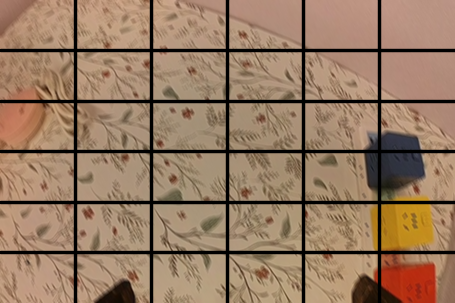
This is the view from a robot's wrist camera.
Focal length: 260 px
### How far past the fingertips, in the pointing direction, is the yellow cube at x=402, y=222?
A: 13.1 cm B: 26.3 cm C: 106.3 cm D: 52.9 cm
A

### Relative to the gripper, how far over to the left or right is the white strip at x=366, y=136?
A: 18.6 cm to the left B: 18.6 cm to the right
B

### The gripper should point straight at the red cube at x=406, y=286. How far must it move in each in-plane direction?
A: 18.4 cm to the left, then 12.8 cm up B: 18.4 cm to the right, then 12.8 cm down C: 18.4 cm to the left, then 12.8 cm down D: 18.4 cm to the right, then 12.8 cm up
B

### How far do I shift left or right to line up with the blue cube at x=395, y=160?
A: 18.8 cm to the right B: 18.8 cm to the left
A

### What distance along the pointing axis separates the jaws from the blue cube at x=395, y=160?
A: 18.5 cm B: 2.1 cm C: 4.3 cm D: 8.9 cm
A

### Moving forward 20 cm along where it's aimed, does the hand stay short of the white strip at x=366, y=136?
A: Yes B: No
A

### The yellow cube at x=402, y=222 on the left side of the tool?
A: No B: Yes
A

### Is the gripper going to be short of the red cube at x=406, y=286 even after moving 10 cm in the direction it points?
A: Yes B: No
B

